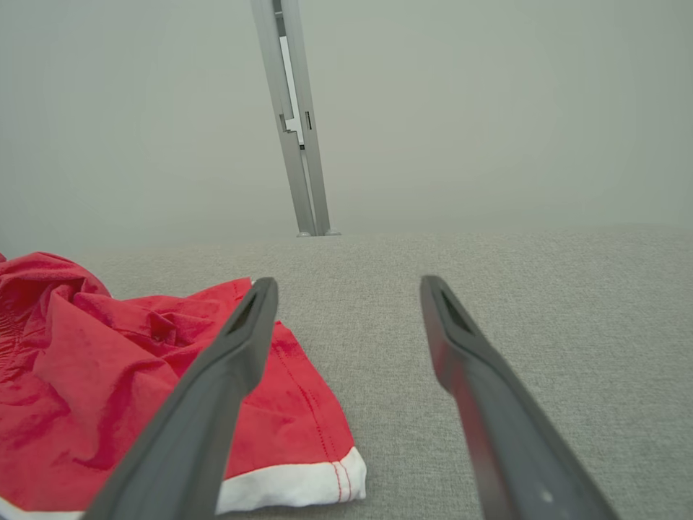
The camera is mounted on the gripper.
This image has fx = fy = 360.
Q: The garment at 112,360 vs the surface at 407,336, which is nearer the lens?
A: The garment at 112,360.
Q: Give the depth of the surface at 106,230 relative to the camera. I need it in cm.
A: Approx. 89.6 centimetres.
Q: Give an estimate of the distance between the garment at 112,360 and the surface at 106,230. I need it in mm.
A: Approx. 827 millimetres.
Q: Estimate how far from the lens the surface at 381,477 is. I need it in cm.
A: Approx. 20.0 centimetres.
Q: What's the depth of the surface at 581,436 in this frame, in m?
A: Approx. 0.208 metres.
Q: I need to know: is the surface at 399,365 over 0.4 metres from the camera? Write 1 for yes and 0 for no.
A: 0
